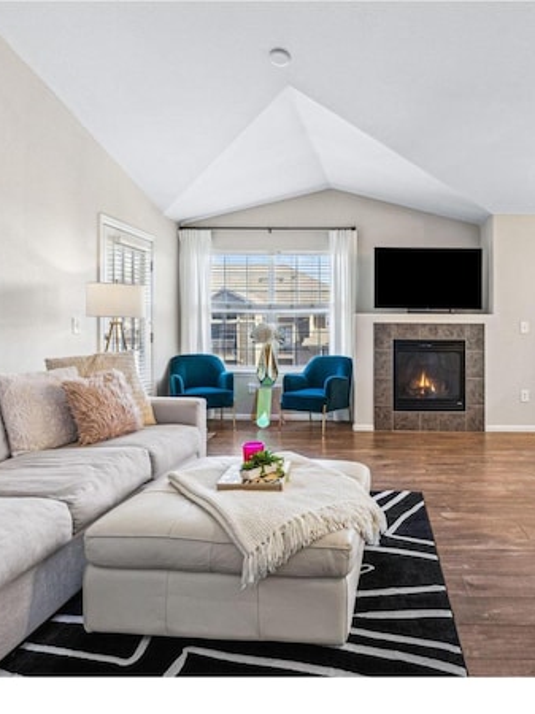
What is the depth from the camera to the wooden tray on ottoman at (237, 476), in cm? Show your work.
Edges: (217, 480), (287, 480)
Actual span across the view: about 27.7 cm
Apparent span = 287 - 217 = 70 px
Focal length: about 570 px
Depth = focal length * actual span / apparent span = 570 * 27.7 / 70 = 225.6 cm
